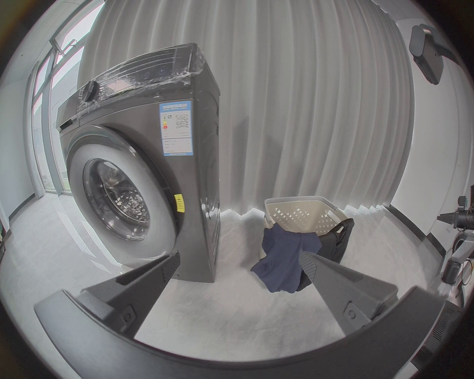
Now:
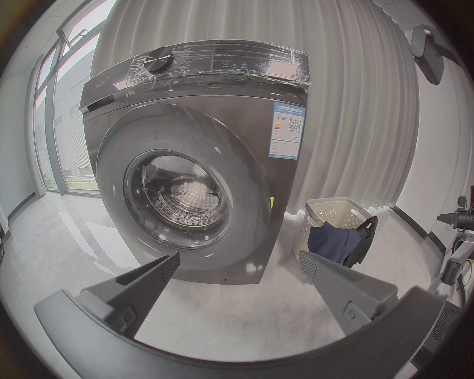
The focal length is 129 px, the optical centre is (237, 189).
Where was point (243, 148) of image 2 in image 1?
[144, 151]
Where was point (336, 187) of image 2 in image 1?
[316, 185]
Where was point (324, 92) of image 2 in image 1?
[291, 83]
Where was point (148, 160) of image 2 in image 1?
[95, 167]
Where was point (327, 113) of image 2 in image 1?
[300, 106]
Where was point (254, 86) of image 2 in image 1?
[141, 96]
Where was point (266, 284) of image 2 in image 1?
[222, 284]
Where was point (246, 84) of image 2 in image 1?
[136, 96]
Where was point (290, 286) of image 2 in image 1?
[248, 289]
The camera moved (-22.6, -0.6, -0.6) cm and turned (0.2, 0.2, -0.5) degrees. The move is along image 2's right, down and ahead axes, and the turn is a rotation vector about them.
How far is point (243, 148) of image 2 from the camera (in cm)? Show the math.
Match in image 1: (144, 151)
Lens distortion: too large to triangulate
Depth ≈ 25.5 cm
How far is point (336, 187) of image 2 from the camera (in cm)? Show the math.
Match in image 1: (316, 185)
Lens distortion: too large to triangulate
Depth ≈ 94.5 cm
